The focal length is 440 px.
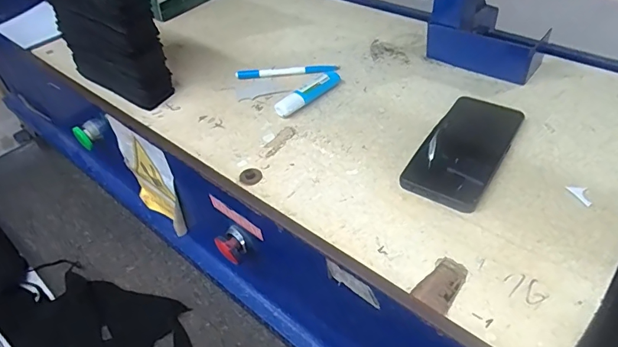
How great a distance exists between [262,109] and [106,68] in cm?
20.7

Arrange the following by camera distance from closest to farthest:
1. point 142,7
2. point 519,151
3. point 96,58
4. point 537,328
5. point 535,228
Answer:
point 537,328, point 535,228, point 519,151, point 142,7, point 96,58

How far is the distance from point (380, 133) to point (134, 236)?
518 mm

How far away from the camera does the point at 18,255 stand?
78.6cm

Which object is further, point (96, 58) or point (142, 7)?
point (96, 58)

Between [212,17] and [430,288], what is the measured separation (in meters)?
0.60

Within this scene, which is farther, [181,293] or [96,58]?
[181,293]

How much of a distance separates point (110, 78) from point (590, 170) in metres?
0.56

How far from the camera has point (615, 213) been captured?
39.0cm

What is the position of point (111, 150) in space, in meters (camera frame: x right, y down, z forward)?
(-0.292, -0.034, 0.650)

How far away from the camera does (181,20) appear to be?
0.76 metres

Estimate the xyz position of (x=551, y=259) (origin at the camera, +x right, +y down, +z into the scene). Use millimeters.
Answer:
(200, 71, 363)

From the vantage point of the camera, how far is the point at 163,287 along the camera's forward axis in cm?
70.6

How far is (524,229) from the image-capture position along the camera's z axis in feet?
1.27

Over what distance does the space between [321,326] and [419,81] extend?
32.9 cm

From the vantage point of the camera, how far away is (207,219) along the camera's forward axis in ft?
1.95

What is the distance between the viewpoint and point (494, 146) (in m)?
0.46

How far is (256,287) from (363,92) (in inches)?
11.21

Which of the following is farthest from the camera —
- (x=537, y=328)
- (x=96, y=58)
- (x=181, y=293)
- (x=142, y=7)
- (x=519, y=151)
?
(x=181, y=293)

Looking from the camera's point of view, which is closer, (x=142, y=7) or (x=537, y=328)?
(x=537, y=328)

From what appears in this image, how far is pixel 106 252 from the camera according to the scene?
2.508 ft

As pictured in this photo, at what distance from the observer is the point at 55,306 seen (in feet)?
2.29

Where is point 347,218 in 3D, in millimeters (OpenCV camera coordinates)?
(36, 42, 411)
